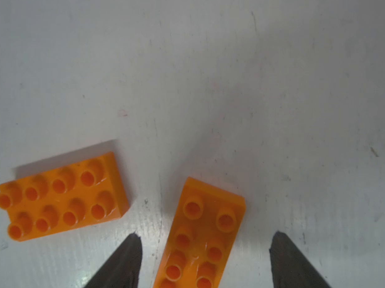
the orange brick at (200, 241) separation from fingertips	4mm
